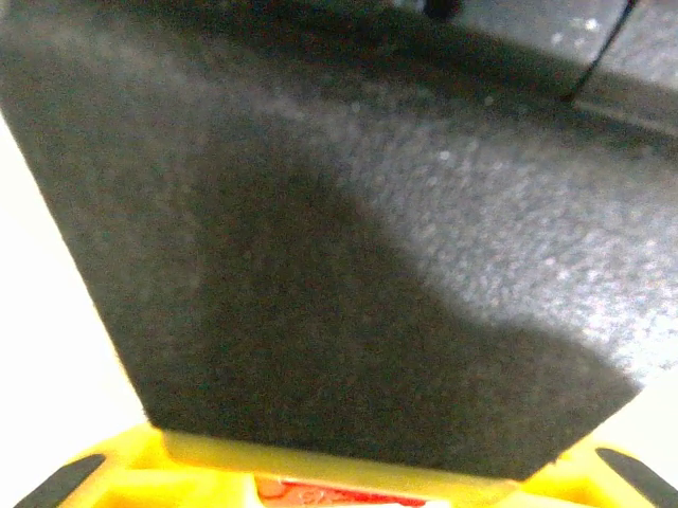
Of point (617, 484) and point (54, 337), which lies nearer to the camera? point (617, 484)
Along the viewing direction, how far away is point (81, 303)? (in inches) 9.6 inches
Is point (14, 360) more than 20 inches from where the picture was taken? no
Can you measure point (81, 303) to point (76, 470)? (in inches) 8.6 inches
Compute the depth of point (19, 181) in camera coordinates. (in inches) 9.7 inches
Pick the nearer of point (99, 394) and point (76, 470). point (76, 470)
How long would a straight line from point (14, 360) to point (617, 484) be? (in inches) 12.6 inches
